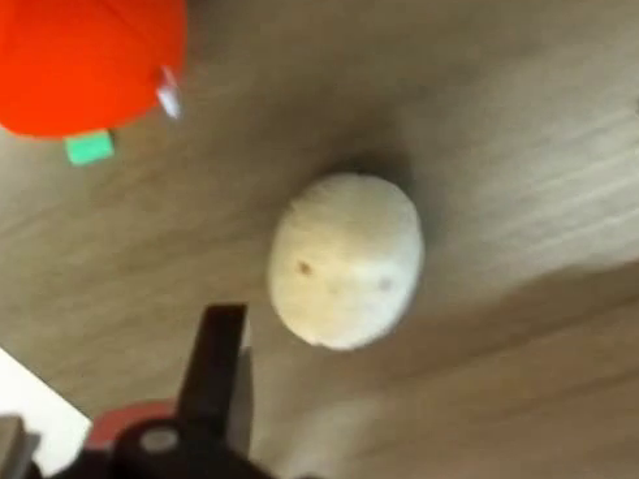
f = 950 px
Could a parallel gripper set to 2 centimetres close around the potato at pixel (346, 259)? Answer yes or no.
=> No
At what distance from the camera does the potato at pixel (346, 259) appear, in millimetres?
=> Around 251 millimetres
